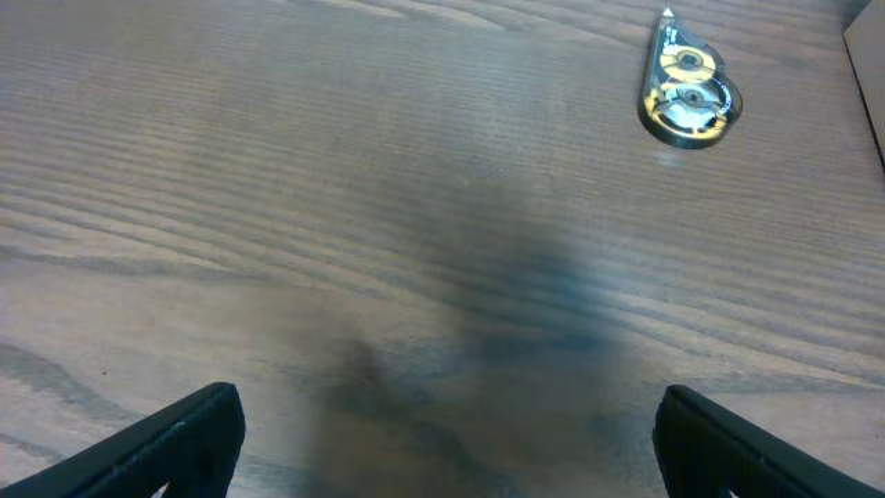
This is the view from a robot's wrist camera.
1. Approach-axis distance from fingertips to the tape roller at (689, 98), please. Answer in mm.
165 mm
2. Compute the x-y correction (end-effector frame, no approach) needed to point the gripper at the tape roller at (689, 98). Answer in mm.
123 mm to the right, then 42 mm up
